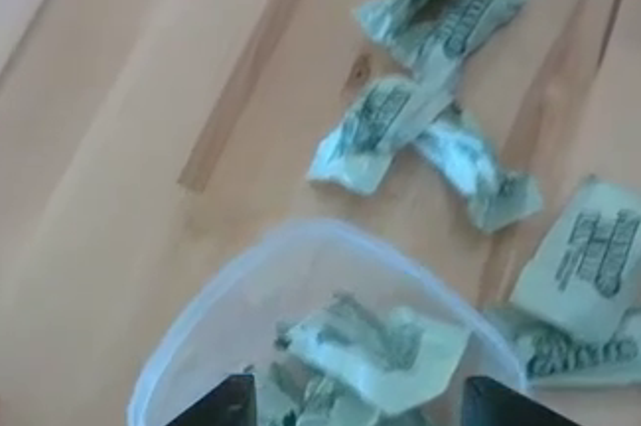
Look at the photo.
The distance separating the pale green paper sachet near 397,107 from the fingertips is 142 millimeters.
